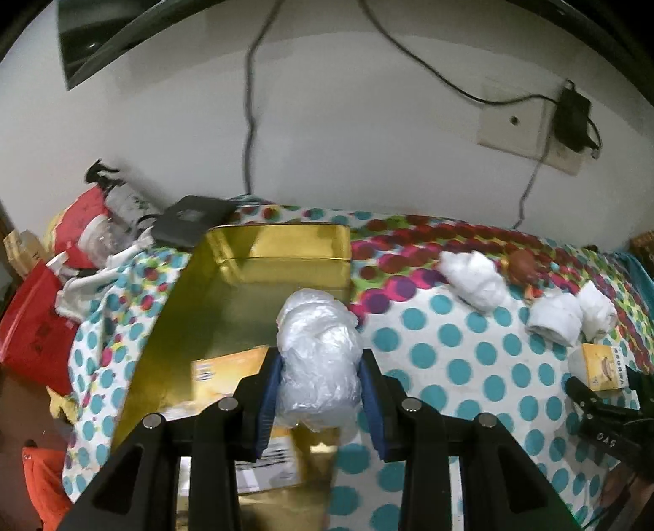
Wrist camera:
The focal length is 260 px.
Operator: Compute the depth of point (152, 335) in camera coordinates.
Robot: 168 mm
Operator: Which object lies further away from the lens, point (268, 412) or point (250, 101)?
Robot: Point (250, 101)
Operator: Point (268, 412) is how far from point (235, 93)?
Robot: 335 mm
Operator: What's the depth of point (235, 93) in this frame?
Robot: 257 mm
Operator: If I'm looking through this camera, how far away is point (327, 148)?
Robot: 299 mm
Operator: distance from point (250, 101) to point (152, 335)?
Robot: 278 mm
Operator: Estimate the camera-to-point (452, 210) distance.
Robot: 321 mm
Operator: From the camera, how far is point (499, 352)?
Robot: 190 mm
